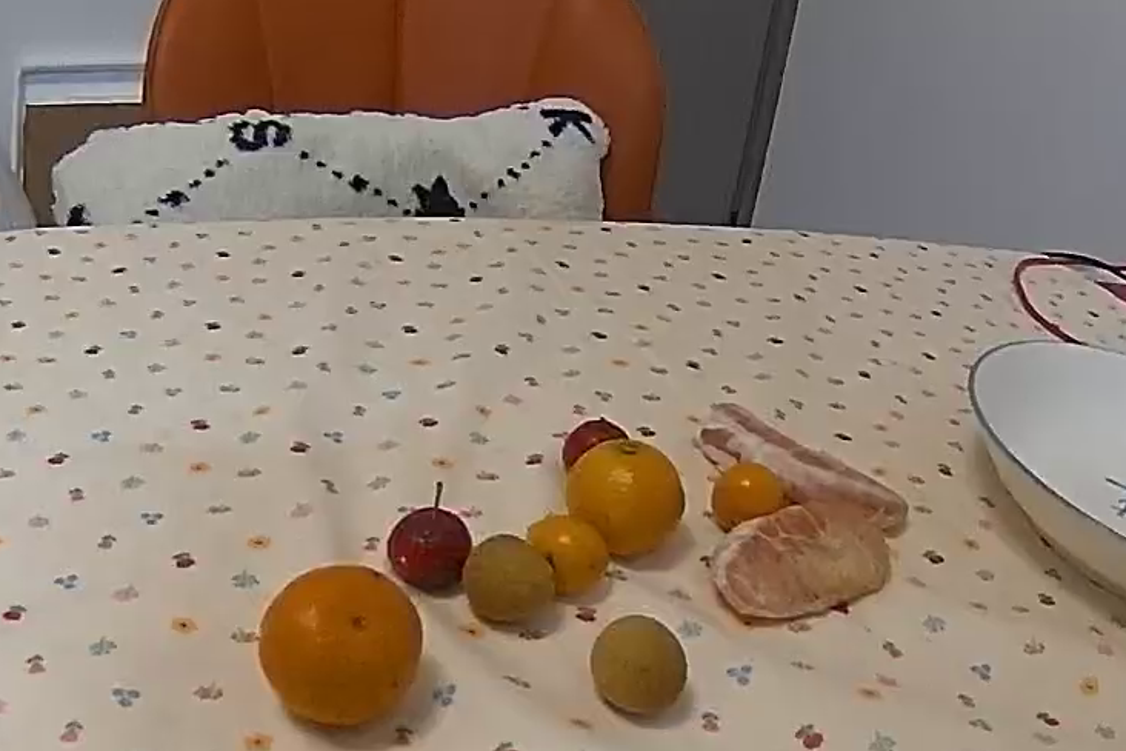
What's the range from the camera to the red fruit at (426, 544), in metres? 0.349 metres
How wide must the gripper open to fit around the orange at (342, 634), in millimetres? 43 millimetres
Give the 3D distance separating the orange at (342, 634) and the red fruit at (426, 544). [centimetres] 6.9 centimetres
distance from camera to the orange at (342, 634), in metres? 0.284 metres
